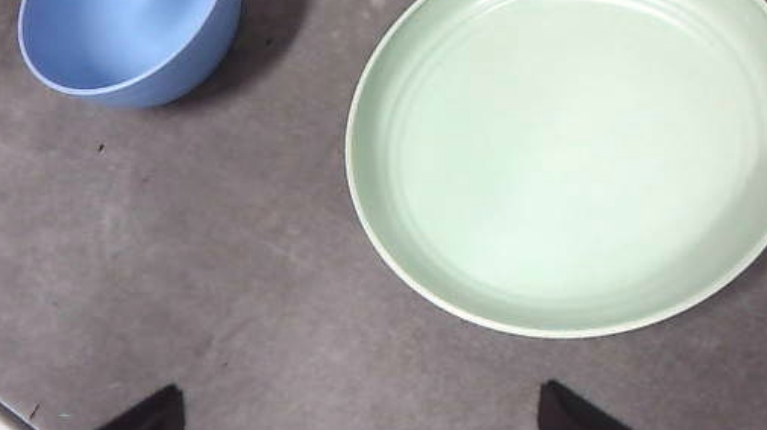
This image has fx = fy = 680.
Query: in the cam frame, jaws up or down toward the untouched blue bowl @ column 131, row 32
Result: up
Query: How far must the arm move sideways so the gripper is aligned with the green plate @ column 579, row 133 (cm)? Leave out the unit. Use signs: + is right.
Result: 10.4
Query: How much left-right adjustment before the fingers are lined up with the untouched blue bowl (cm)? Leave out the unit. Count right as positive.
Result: -14.4
